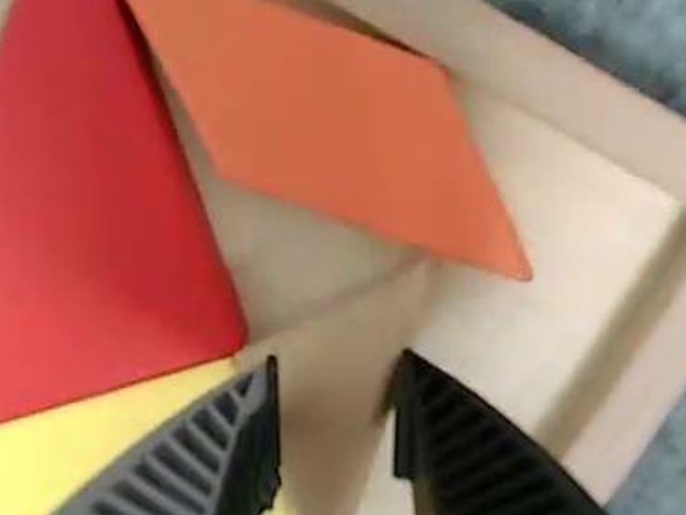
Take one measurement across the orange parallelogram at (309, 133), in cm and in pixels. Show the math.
Physical size ≈ 2.3 cm
Edge pixels: (285, 199), (348, 28)
Size in the image = √((348 - 285)² + (199 - 28)²) = 182 px
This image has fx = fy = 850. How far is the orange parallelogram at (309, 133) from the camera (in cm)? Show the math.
Depth = focal length · physical size / size in the image = 850 · 2.3 / 182 = 10.7 cm
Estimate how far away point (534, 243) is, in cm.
11.2
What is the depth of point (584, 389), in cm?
12.2
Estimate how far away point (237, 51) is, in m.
0.101
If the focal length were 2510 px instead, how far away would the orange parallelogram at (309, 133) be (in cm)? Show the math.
Depth = focal length · physical size / size in the image = 2510 · 2.3 / 182 = 31.7 cm
